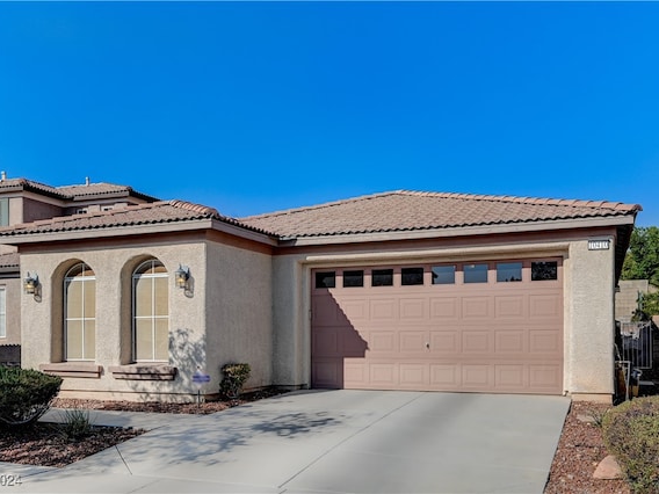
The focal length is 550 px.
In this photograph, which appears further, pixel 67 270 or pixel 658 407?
pixel 67 270

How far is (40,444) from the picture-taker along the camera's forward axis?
7593 mm

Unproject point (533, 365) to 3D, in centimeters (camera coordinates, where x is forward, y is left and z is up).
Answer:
(1139, -421, -246)

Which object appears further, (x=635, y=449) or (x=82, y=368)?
(x=82, y=368)

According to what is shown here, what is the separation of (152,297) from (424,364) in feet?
19.8

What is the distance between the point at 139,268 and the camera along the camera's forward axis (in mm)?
11749

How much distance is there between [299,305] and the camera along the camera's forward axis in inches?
515

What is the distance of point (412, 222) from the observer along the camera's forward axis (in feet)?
40.9

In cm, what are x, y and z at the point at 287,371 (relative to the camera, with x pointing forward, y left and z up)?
(1287, 99, -292)

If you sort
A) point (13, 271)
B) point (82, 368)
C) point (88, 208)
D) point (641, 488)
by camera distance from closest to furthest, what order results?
point (641, 488)
point (82, 368)
point (13, 271)
point (88, 208)

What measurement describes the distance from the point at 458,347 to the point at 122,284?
286 inches

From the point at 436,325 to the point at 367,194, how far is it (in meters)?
5.15

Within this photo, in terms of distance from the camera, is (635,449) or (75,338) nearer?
(635,449)

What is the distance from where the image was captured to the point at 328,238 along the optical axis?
1258 centimetres

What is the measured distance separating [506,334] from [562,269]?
5.75 feet

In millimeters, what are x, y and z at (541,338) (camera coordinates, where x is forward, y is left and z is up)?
(11353, -4361, -1875)

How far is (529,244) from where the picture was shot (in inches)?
444

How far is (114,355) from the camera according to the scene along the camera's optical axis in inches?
447

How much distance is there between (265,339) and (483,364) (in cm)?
488

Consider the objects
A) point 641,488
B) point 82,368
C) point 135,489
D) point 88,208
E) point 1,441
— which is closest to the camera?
point 641,488

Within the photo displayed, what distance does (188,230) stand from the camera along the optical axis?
10833 mm

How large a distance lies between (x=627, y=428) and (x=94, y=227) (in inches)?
398

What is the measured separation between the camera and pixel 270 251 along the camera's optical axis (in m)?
13.1
